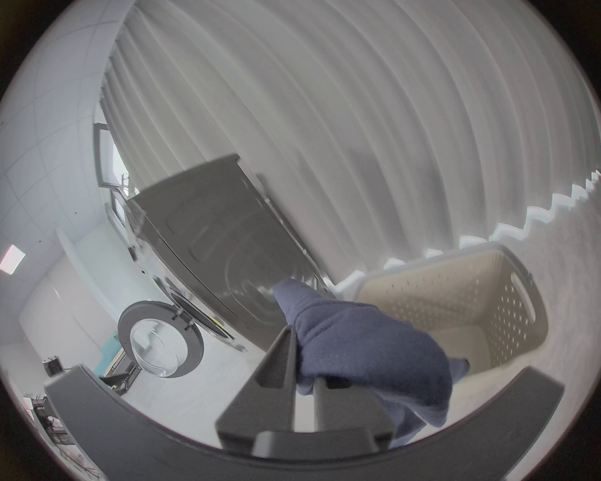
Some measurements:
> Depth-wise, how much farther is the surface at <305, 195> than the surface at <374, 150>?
Looks like 0.266 meters.
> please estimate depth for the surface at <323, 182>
About 0.611 meters from the camera.
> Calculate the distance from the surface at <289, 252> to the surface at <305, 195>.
Somewhere around 0.300 meters.
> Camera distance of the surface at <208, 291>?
The camera is 0.330 meters from the surface at <208, 291>.
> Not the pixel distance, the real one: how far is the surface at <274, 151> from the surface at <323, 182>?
About 0.267 meters.
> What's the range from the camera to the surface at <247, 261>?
It's roughly 0.440 meters from the lens.
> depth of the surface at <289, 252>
About 0.590 meters from the camera.
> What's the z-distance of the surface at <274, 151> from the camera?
Maybe 0.655 meters.
